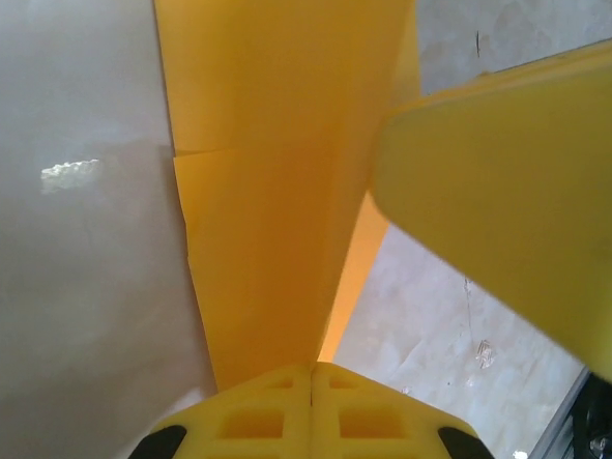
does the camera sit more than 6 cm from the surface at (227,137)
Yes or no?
Yes.

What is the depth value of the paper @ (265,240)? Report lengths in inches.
4 in.

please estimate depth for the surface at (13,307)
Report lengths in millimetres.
74 mm.

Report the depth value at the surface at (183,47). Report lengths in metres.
0.09 m.

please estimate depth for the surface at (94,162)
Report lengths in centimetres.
8 cm.

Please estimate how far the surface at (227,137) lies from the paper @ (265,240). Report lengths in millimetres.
28 mm.

